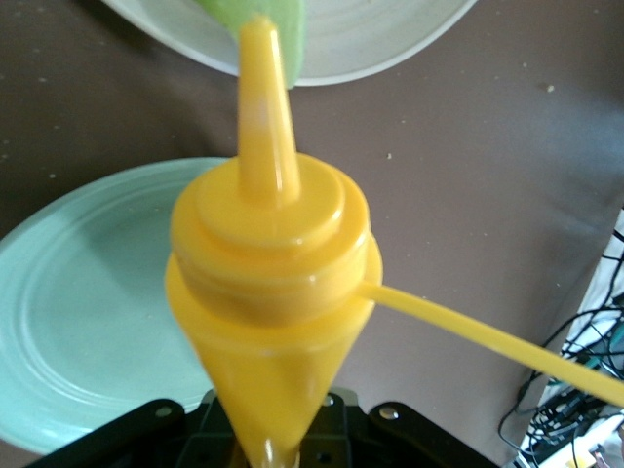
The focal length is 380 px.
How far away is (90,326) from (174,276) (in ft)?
0.307

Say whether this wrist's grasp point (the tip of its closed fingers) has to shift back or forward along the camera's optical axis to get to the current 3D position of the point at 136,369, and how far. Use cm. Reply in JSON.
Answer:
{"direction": "forward", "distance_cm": 5.2}

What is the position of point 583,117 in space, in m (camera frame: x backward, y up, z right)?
(-0.281, 0.089, 0.203)

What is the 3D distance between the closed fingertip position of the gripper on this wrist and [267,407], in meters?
0.034

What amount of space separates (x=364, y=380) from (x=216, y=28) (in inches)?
12.58

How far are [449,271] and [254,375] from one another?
236 mm

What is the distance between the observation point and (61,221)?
143 millimetres

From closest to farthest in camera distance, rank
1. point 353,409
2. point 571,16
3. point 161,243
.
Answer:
point 353,409, point 161,243, point 571,16

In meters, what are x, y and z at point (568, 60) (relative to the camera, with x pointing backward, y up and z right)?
(-0.242, 0.113, 0.165)

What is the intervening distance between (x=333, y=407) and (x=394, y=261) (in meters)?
0.174

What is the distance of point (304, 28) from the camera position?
0.144m

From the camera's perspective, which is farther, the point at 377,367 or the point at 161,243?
the point at 377,367

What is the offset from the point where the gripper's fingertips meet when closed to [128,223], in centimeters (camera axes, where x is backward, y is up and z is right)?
(-0.1, 6.5, -7.1)

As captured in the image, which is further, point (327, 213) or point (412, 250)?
point (412, 250)

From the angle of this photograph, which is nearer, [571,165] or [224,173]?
[224,173]

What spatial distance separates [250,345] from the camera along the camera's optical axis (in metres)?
0.116

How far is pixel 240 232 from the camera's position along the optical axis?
117mm

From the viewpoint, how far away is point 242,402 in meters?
0.127

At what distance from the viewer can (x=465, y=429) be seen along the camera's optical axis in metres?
0.594

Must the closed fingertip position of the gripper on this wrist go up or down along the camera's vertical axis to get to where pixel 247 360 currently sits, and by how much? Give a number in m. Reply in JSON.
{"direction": "up", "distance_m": 0.020}

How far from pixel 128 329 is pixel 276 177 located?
0.436 ft

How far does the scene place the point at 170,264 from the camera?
131mm

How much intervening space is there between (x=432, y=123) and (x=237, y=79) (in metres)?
0.120

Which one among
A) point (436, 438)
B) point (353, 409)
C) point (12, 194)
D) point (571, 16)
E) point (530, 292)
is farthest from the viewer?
point (530, 292)

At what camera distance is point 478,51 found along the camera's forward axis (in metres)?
0.207

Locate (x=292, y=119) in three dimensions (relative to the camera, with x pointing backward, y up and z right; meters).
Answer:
(-0.181, 0.056, -0.010)

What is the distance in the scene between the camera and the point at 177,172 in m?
0.149
